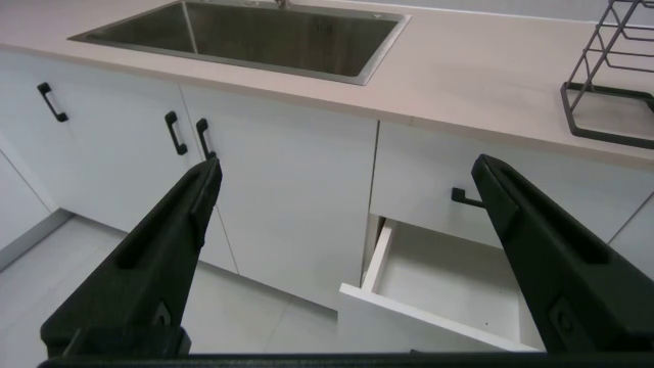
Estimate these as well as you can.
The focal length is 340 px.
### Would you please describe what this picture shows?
A black two-fingered gripper is in front of white kitchen cabinets with black handles, an open drawer, a pale countertop with a metal sink, and a black wire rack.

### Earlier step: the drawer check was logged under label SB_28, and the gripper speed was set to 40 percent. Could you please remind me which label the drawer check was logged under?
Label SB_28.

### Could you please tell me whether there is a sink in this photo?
Yes, there is a metal sink set into the countertop.

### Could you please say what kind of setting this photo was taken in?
It appears to be a kitchen area with a pale countertop and a light tiled floor.

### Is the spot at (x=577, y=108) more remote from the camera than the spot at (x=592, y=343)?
yes

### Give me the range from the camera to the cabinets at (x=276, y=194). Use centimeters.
69.0

